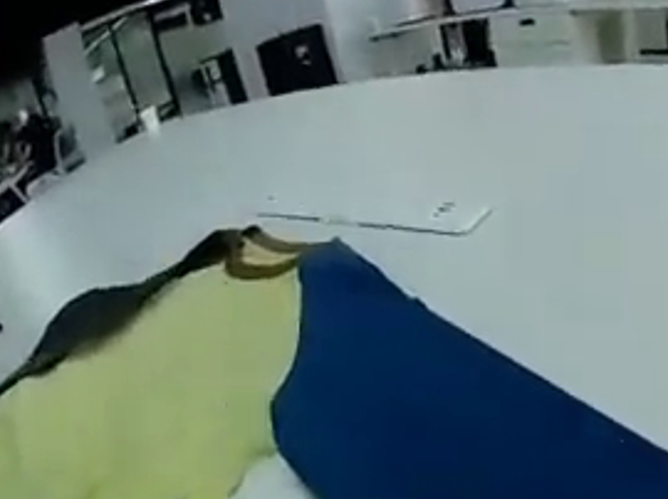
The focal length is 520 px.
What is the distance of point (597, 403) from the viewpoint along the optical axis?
0.715 feet

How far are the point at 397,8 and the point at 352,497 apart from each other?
2693 millimetres

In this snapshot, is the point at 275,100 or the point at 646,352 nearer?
the point at 646,352

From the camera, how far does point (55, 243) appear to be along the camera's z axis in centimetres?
91.1

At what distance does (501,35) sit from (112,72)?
5.371 metres

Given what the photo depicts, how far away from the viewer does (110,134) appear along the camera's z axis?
19.686ft

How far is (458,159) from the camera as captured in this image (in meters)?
0.555

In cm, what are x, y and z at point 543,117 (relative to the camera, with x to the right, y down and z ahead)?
(25.8, -17.3, 61.1)

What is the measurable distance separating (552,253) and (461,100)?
20.61 inches

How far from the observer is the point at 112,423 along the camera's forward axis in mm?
337

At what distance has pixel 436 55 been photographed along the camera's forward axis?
314.2 centimetres

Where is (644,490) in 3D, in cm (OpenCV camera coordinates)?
(12.1, 10.0, 16.8)

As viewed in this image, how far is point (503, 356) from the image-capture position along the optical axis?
27.0 centimetres

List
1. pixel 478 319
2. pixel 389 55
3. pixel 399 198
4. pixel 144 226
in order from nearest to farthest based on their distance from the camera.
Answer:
pixel 478 319 < pixel 399 198 < pixel 144 226 < pixel 389 55

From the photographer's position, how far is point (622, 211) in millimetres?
360

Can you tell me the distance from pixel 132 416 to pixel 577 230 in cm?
35.0

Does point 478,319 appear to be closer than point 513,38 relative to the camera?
Yes

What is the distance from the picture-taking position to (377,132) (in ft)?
2.495

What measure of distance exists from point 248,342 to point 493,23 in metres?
2.205

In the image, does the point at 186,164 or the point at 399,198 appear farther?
the point at 186,164

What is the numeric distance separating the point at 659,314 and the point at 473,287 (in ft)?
0.409

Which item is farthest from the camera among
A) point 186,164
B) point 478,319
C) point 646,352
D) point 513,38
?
point 513,38

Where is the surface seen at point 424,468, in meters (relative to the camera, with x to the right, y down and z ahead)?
(0.038, 0.101, 0.225)
